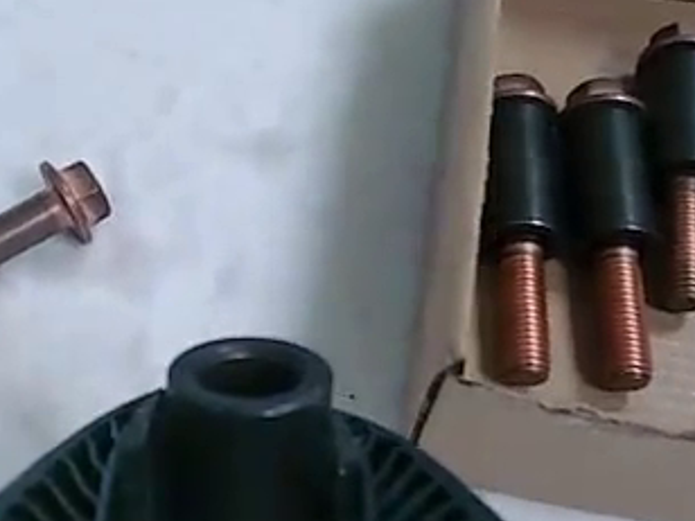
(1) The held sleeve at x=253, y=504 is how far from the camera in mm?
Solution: 117 mm.
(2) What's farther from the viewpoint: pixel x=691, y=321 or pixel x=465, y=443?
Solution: Pixel x=691, y=321.
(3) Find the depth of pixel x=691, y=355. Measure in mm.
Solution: 224 mm.
